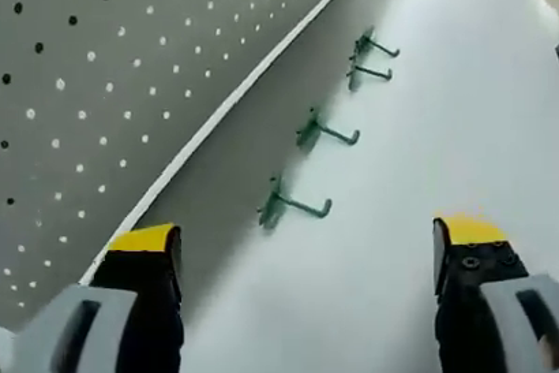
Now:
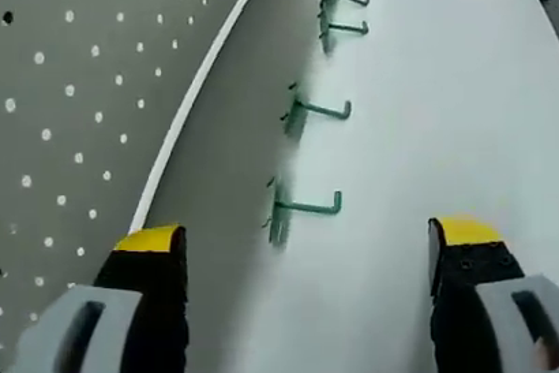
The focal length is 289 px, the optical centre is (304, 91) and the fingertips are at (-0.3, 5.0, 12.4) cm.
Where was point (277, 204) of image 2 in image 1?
[275, 196]
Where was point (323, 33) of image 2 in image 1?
[351, 72]
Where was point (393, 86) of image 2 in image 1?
[402, 126]
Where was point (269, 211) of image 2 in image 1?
[266, 200]
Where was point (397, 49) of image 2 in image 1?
[417, 96]
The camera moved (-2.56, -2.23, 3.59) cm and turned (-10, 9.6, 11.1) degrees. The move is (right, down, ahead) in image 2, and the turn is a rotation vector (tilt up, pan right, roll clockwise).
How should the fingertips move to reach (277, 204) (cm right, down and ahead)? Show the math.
In image 1: (275, 196)
Lens distortion: small
Corrected for the turn = (275, 196) rotated by (10, -9.6, -11.1) degrees = (243, 152)
Parallax in y = 152 − 204 = -52 px
Pixels from centre = 152 − 91 = 61 px
Depth = (focal length × move down − pixels from centre × move ahead) ÷ parallax = (289 × (-2.23) − 61 × 3.59) ÷ (-52) = (-644.47 − 218.99) ÷ (-52) = -863.46 ÷ (-52) = 16.6 cm
Right of the camera ≈ -1.7 cm
Down from the camera ≈ 6.8 cm
From the fingertips = (right, down, depth) − fingertips = (-1.7, 6.8, 16.6) − (-0.3, 5.0, 12.4) = (-1.4, 1.8, 4.2) cm
Between the fingers? no
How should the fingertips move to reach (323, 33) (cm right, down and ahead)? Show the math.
In image 1: (351, 72)
Lens distortion: small
Corrected for the turn = (351, 72) rotated by (10, -9.6, -11.1) degrees = (293, 17)
Parallax in x = 293 − 323 = -30 px
Pixels from centre = 293 − 304 = -11 px
Depth = (focal length × move right − pixels from centre × move ahead) ÷ parallax = (289 × (-2.56) − (-11) × 3.59) ÷ (-30) = (-739.84 − (-39.49)) ÷ (-30) = -700.35 ÷ (-30) = 23.3 cm
Right of the camera = (x − centre x) × depth ÷ focal length = (323 − 304) × 23.3 ÷ 289 = 1.5 cm
Down from the camera = (y − centre y) × depth ÷ focal length = (33 − 91) × 23.3 ÷ 289 = -4.7 cm
From the fingertips = (right, down, depth) − fingertips = (1.5, -4.7, 23.3) − (-0.3, 5.0, 12.4) = (1.8, -9.7, 10.9) cm
Between the fingers? no
